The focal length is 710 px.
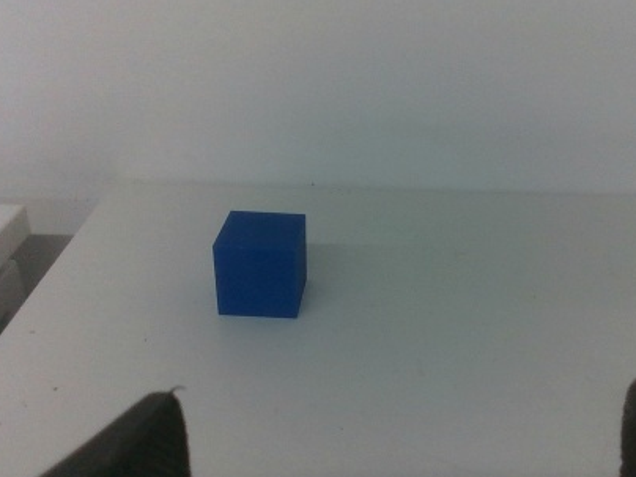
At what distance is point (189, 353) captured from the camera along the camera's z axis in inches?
16.92

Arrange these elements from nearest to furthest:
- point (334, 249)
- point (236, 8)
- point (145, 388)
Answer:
point (145, 388)
point (334, 249)
point (236, 8)

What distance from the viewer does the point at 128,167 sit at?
65.3 centimetres

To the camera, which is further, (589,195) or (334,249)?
(589,195)

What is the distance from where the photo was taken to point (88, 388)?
1.327 ft

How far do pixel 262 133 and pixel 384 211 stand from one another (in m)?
0.128

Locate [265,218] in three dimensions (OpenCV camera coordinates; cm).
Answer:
(-3.5, -1.4, 47.9)

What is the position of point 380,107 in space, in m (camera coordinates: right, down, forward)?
(0.053, -0.112, 0.608)

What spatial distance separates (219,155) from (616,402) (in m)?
0.397

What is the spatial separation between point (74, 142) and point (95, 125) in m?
0.026

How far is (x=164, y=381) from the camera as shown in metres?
0.408

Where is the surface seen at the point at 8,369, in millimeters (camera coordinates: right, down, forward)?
(-173, 74, 419)

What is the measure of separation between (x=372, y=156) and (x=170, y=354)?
0.279m

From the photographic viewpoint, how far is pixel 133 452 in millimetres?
97

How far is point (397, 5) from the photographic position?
0.567 metres

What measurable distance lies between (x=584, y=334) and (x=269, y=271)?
0.202 m

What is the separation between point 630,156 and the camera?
0.612 m

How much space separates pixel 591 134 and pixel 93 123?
42.8 cm

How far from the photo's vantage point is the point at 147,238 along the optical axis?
1.838 ft

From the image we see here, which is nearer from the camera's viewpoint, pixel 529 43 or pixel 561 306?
pixel 561 306

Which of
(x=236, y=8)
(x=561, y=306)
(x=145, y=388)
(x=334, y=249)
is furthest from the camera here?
(x=236, y=8)

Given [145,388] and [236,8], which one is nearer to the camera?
[145,388]

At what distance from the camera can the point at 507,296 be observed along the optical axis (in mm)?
478
